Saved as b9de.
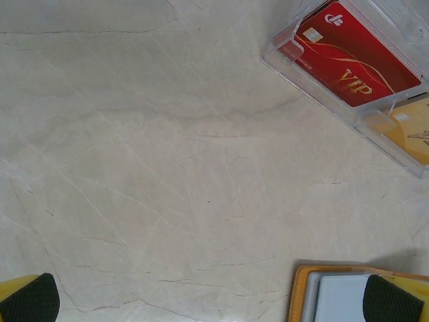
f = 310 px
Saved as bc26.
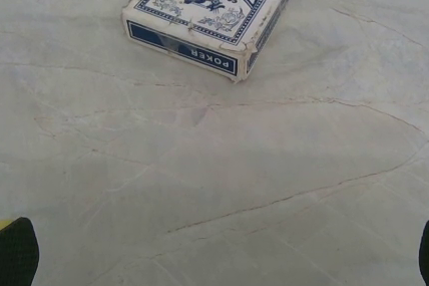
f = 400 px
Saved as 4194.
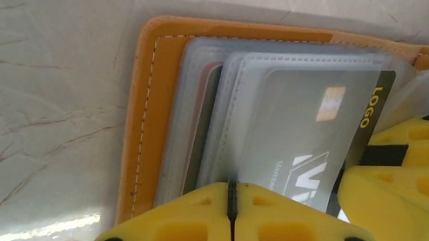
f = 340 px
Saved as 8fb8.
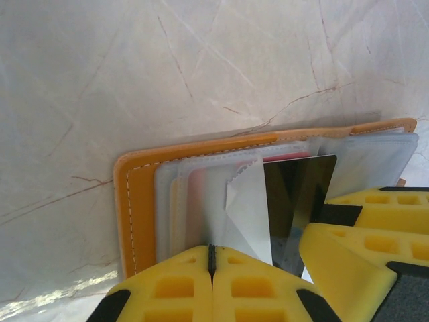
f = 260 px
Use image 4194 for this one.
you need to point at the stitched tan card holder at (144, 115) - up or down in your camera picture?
Pointing the TCP at the stitched tan card holder at (144, 115) means moving it in the image up.

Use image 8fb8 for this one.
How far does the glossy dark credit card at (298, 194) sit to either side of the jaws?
Taken left-right from the claw, the glossy dark credit card at (298, 194) is located 3.6 cm to the right.

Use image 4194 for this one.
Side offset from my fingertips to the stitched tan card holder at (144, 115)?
The off-center distance of the stitched tan card holder at (144, 115) from the gripper centerline is 2.1 cm to the left.

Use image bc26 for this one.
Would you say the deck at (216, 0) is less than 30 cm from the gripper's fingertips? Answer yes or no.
yes

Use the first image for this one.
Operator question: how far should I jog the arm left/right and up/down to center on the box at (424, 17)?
Pointing the fingers straight at the box at (424, 17) calls for a shift of 19.4 cm to the right and 7.6 cm up.

